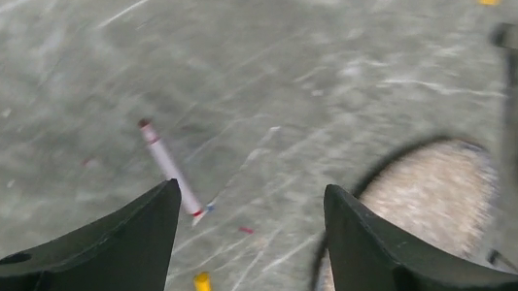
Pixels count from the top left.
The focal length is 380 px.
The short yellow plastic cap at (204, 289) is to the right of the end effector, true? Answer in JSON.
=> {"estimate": false}
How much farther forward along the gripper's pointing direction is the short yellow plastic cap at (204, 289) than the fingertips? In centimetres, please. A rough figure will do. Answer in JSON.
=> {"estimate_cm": 3}
